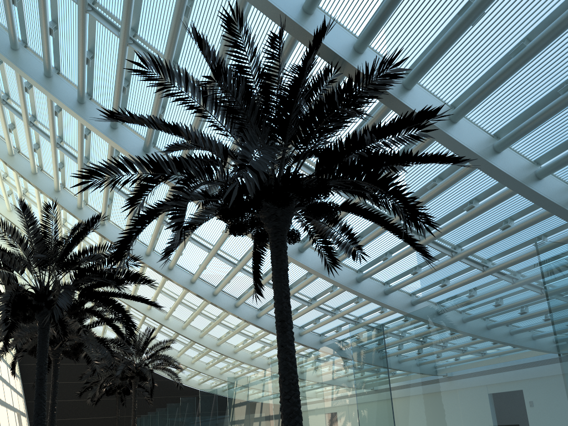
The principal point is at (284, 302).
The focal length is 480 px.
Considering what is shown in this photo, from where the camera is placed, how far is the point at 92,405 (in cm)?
3224

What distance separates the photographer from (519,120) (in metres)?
7.95

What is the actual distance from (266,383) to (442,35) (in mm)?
7008

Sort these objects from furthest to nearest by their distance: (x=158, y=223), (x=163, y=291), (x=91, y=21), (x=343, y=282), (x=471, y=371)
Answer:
(x=163, y=291) → (x=158, y=223) → (x=343, y=282) → (x=91, y=21) → (x=471, y=371)

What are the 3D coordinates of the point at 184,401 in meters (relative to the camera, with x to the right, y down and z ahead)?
(-3.36, 3.31, 16.30)

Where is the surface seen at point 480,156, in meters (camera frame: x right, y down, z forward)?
(3.24, -2.43, 7.99)

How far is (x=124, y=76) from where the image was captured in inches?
414

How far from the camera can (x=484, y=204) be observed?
9.48 metres

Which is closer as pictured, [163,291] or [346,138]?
[346,138]

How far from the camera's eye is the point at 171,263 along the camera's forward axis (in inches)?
693

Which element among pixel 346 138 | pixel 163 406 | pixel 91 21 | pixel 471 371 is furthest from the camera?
pixel 163 406

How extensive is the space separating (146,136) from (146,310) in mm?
12945

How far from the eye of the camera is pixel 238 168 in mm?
4744

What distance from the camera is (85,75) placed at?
11.2 metres

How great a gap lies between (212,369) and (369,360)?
2488 cm

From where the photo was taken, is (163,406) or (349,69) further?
(163,406)

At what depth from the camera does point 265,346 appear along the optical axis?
23.6 meters

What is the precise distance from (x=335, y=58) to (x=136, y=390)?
19660 mm

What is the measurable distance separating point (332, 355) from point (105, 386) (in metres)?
24.4

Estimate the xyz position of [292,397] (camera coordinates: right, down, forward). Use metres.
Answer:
(0.11, 1.20, 6.14)

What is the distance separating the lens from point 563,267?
371 cm

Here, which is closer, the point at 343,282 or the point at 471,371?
the point at 471,371

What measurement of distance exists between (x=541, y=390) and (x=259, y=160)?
3445mm
